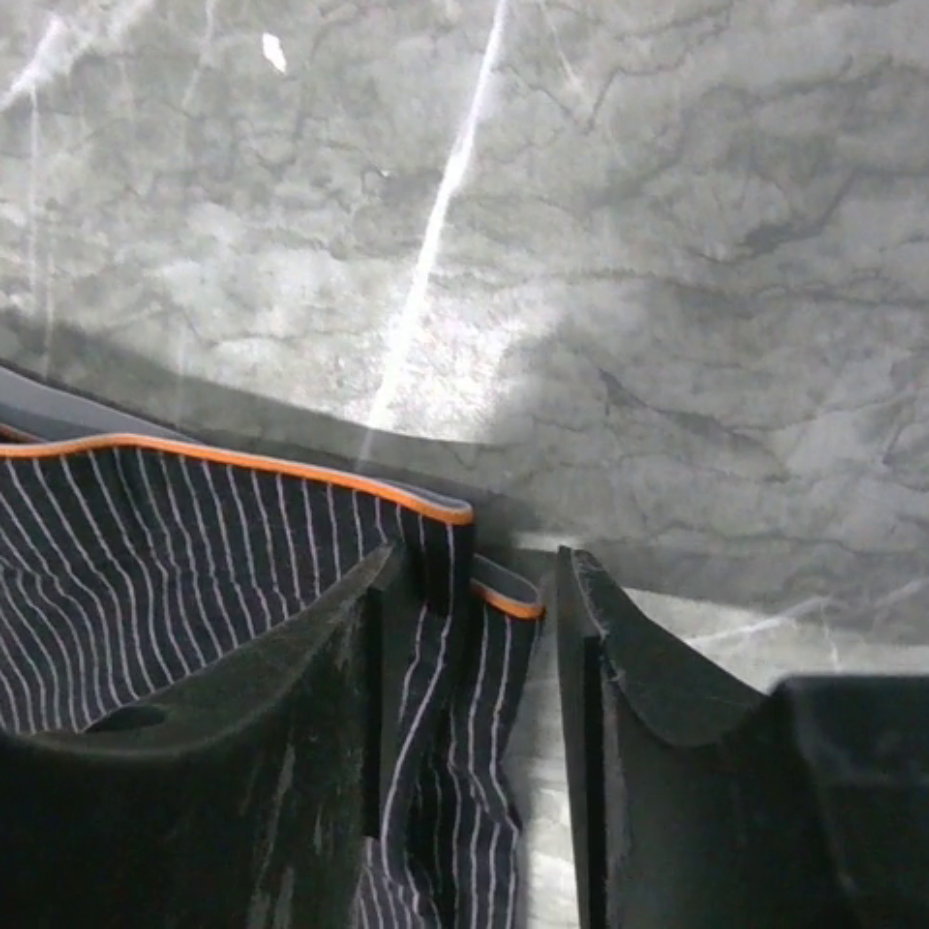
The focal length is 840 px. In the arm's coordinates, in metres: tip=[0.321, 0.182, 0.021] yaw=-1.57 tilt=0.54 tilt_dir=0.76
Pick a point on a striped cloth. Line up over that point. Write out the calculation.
Striped cloth: pixel (122, 546)
Spot straight below the gripper: (506, 537)
Offset right in the picture ≈ -0.084 m
Offset up in the picture ≈ -0.015 m
Picture right, in the arm's axes = (cos(yaw), sin(yaw)) = (cos(-1.57), sin(-1.57)) = (0.001, -1.000)
Picture up, in the arm's axes = (-sin(yaw), cos(yaw)) = (1.000, 0.001)
Move = offset right × picture right + offset up × picture up = -0.084 × (0.001, -1.000) + (-0.015) × (1.000, 0.001) = (-0.015, 0.084) m
New position = tip + move = (0.321, 0.182) + (-0.015, 0.084) = (0.306, 0.266) m
Distance to move = √((-0.015)² + 0.084²) = 0.085 m
Lined up before the move (within 0.02 m)? 0.085 ≥ 0.02, so no
